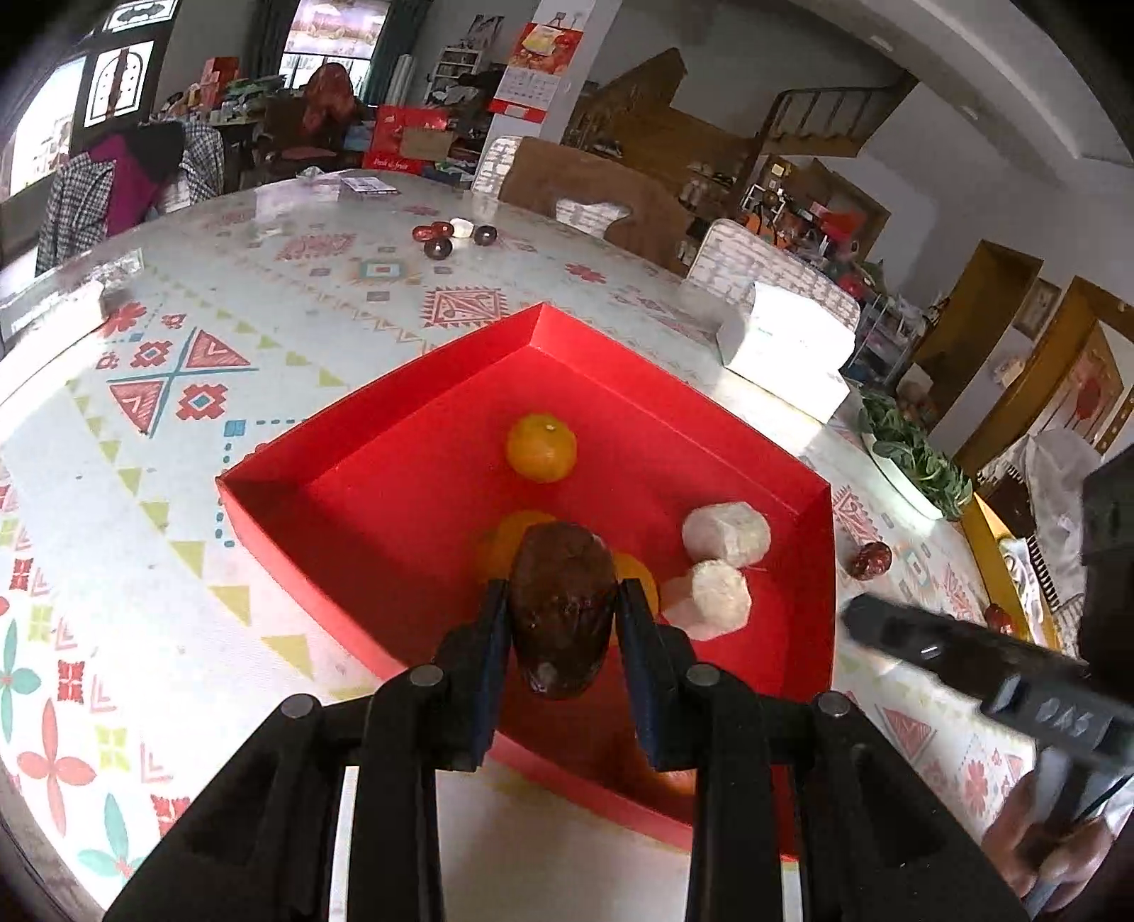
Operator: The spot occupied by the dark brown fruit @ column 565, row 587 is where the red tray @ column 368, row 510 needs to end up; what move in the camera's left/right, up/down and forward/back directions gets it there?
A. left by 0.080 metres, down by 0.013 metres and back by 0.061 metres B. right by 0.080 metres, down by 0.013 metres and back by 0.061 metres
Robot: B
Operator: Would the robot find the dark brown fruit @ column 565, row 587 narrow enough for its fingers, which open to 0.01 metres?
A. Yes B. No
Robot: B
